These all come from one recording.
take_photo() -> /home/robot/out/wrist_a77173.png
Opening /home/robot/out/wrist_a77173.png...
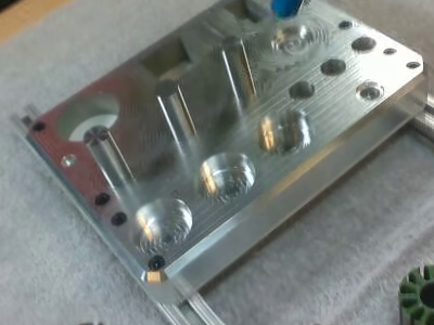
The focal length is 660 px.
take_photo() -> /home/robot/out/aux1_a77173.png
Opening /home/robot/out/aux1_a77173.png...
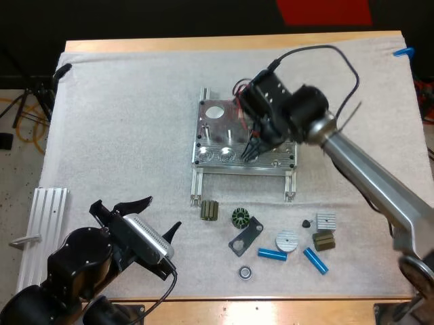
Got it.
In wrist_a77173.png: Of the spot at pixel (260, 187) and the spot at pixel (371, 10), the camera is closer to the spot at pixel (260, 187).
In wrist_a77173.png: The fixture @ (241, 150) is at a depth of 43.1cm.
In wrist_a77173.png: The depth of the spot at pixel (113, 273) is 45.8cm.
